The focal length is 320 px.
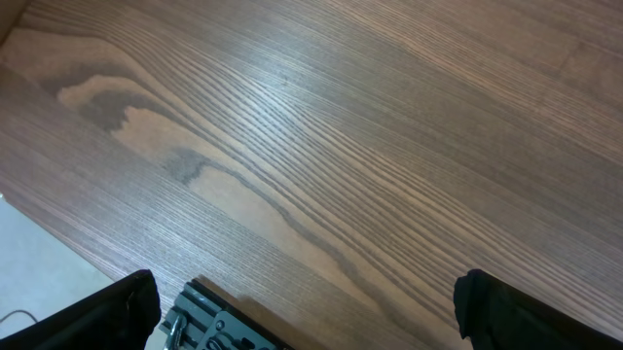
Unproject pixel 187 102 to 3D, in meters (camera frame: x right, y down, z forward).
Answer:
(-0.154, -0.090, 0.387)

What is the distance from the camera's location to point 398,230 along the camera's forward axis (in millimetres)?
346

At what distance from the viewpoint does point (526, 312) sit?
0.069m

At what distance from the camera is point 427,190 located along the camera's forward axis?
0.347 m

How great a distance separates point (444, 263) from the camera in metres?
0.338

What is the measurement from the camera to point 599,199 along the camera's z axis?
328 millimetres

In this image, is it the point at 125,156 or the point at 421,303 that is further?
the point at 125,156

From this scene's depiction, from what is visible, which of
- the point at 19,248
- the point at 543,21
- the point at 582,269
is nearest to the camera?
the point at 582,269

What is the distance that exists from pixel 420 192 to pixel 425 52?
0.162 meters

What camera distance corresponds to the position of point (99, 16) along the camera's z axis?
1.354 ft

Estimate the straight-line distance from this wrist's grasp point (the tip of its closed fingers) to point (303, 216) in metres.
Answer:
0.264

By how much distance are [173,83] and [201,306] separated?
0.268 metres

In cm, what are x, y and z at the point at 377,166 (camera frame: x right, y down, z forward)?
(7.2, -1.0, 35.6)

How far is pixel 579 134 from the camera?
33.6cm

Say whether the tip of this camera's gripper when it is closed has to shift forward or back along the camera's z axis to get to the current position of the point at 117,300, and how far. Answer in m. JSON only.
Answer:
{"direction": "back", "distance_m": 0.019}

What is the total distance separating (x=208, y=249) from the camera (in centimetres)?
36.7

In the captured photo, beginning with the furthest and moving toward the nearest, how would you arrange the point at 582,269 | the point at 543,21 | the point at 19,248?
1. the point at 19,248
2. the point at 543,21
3. the point at 582,269

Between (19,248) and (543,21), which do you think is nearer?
(543,21)

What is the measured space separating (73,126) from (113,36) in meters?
0.128

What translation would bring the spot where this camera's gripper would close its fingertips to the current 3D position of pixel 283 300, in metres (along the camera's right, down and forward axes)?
(-0.031, 0.106, 0.257)

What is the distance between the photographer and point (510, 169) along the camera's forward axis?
1.118ft

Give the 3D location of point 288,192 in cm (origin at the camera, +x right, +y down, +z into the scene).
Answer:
(-2.7, 1.9, 36.3)

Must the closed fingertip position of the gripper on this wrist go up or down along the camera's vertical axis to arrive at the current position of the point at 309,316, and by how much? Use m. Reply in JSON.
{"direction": "down", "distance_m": 0.122}

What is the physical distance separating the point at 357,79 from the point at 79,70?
36.1 centimetres

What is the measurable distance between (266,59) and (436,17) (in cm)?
20.6

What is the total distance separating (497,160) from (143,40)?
0.452 m
